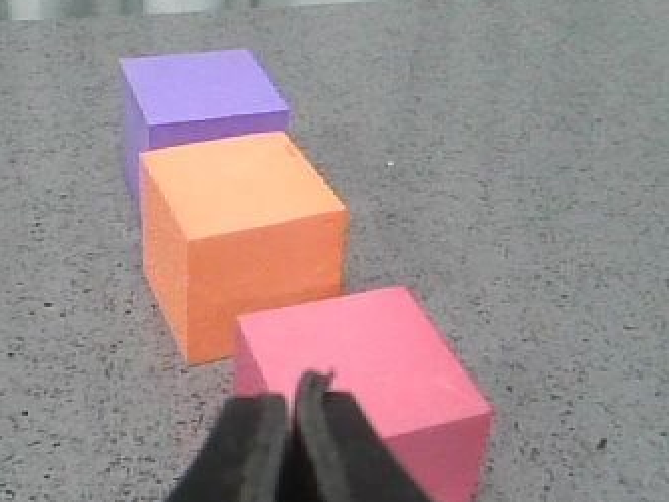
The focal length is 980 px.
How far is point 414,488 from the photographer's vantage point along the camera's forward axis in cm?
9.5

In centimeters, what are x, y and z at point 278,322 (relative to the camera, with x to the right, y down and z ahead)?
(-1.7, 2.2, 30.2)

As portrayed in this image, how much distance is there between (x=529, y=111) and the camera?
555mm

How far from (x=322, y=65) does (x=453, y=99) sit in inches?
3.17

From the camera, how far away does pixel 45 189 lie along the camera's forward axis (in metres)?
0.45

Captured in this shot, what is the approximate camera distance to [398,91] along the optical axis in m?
0.56

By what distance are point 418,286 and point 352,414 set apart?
307mm

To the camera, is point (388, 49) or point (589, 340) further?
point (388, 49)

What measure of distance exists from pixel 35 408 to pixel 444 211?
21.3cm

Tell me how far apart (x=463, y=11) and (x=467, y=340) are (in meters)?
0.33

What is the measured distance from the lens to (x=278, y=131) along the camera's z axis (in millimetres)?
395

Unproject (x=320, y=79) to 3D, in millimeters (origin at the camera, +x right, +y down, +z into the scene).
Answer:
(-8, -99, 565)

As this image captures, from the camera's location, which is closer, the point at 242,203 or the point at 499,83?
the point at 242,203

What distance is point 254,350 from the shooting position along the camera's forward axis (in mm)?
291

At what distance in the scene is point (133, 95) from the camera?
41.3 cm

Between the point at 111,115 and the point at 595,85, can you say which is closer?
the point at 111,115

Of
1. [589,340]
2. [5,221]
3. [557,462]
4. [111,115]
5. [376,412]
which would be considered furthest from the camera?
[111,115]

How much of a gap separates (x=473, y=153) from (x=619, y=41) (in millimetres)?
189

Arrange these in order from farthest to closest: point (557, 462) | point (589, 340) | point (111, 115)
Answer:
point (111, 115)
point (589, 340)
point (557, 462)

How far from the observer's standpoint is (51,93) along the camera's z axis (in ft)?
1.72

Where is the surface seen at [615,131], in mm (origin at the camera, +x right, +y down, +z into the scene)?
(152, -65, 543)

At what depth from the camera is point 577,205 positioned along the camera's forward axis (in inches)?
18.86

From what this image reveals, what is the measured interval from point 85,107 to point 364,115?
15.0 cm
